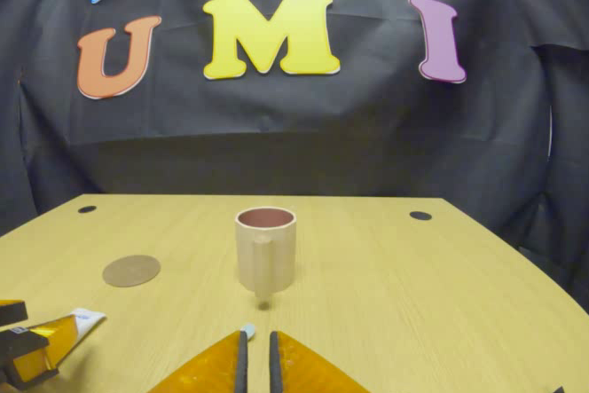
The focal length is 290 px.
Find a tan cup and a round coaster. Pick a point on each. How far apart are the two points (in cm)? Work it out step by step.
Tan cup: pixel (272, 228), depth ≈ 29.0 cm
Round coaster: pixel (130, 270), depth ≈ 37.5 cm
Difference in the image plane ≈ 21.3 cm
Depth difference = 37.5 - 29.0 = 8.5 cm
Total distance = √(difference in the image plane² + depth difference²) = √(21.3² + 8.5²) = 22.9 cm
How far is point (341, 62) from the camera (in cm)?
58.4
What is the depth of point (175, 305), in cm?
30.4
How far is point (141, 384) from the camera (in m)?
0.189
